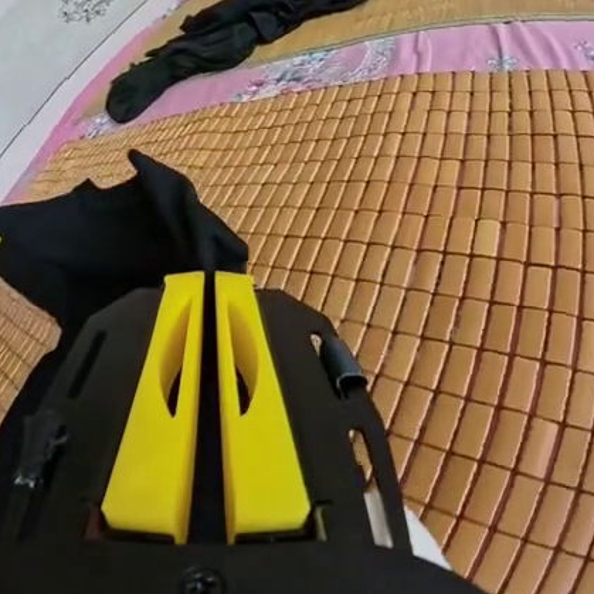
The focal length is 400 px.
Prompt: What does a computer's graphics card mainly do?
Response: Renders images for display

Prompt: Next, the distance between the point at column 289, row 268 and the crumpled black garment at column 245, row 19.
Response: Looks like 662 mm.

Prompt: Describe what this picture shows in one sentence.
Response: A black gripper with yellow fingers is over a mat of brown tiles, with black fabric held at its fingertips and another piece of black fabric lying farther back near a pink patterned cloth.

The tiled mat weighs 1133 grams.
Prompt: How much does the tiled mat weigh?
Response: The tiled mat weighs 1133 grams.

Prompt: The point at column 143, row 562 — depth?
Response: That's 46 mm.

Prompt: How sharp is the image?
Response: The image is somewhat soft, with fine details looking a little smeared.

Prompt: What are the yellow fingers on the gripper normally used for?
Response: Grasping and holding objects

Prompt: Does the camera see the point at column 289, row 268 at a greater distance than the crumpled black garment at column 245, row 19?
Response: no

